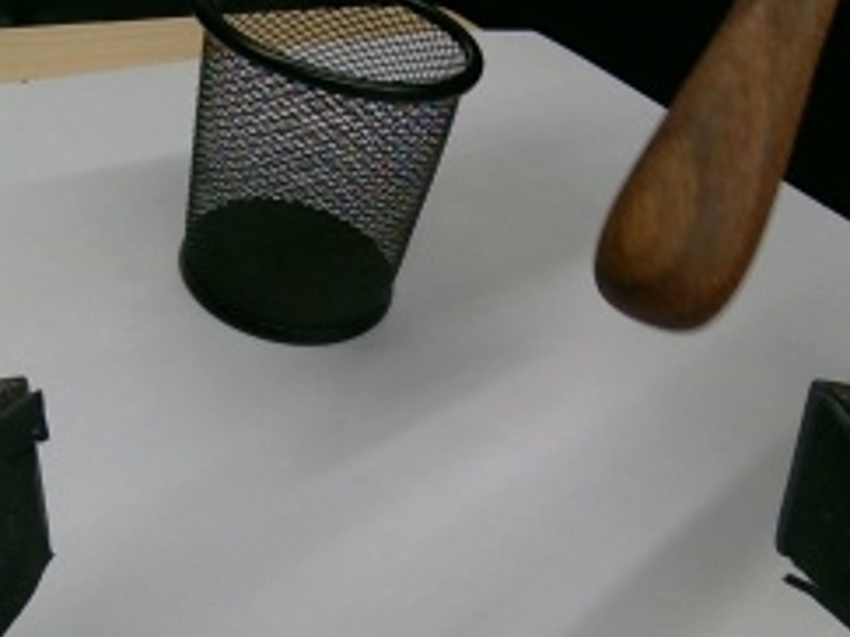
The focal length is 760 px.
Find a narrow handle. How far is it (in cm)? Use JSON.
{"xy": [687, 218], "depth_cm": 14.5}
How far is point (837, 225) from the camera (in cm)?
46.6
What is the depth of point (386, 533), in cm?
22.6
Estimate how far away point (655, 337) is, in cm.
33.1
